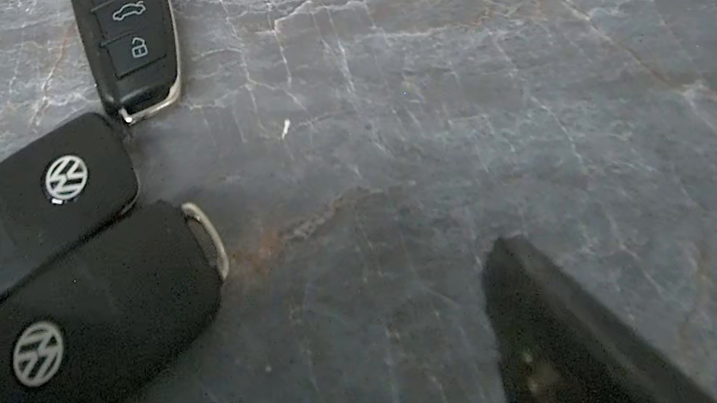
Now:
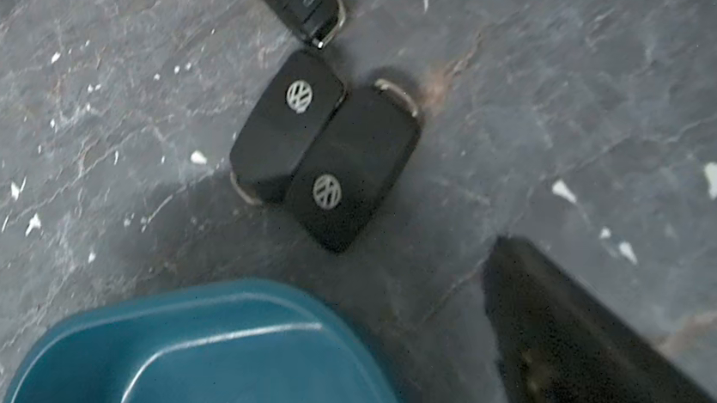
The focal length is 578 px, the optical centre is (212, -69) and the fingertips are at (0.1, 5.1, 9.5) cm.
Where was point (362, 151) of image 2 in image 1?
[123, 305]
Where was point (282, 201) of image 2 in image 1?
out of view
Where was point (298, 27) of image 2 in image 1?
[109, 81]
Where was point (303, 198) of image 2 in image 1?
out of view
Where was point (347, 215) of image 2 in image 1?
out of view
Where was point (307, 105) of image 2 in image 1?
[72, 196]
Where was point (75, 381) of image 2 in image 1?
out of view
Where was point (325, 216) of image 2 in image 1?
[16, 399]
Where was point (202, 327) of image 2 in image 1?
out of view
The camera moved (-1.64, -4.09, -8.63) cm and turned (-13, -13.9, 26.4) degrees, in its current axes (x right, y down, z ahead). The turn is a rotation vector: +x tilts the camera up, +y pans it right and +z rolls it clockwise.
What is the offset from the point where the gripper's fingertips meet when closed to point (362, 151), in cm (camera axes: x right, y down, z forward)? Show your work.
Same point in image 1: (123, 305)
Lens distortion: small, but non-square pixels can throw off triangulation
Depth by eye ≈ 24.9 cm
Right of the camera ≈ 6.5 cm
Down from the camera ≈ 8.9 cm
Offset = (right, down, depth) − fingertips = (6.5, 8.9, 24.9) − (0.1, 5.1, 9.5) = (6.4, 3.8, 15.4) cm
Between the fingers? no
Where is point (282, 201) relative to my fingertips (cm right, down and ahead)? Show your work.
Same point in image 1: out of view, so can't triangulate
Depth by eye ≈ 26.4 cm
Right of the camera ≈ 3.2 cm
Down from the camera ≈ 11.5 cm
Offset = (right, down, depth) − fingertips = (3.2, 11.5, 26.4) − (0.1, 5.1, 9.5) = (3.1, 6.4, 16.9) cm
Between the fingers? no
